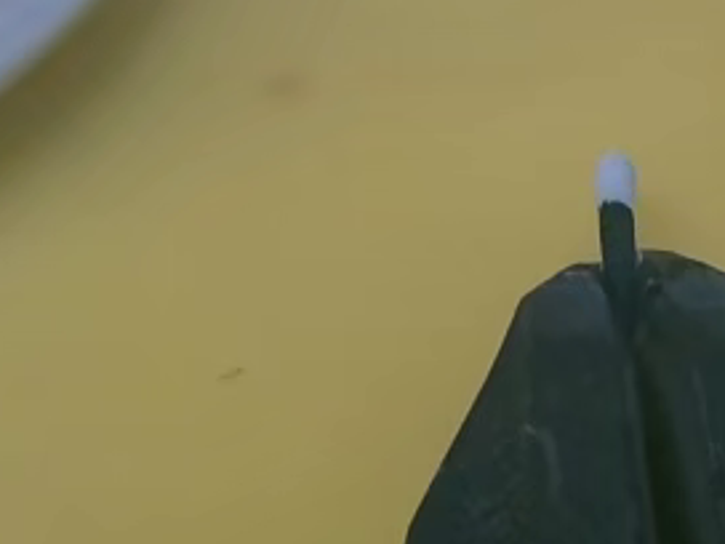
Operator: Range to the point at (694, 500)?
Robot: 64 mm
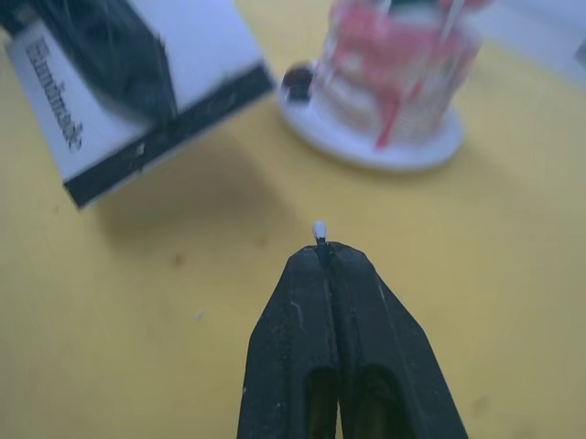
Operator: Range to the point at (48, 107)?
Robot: 136 mm
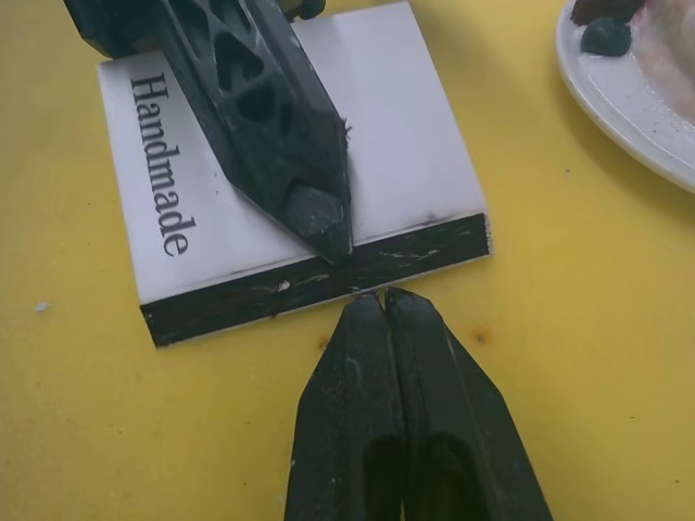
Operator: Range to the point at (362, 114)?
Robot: 114 mm
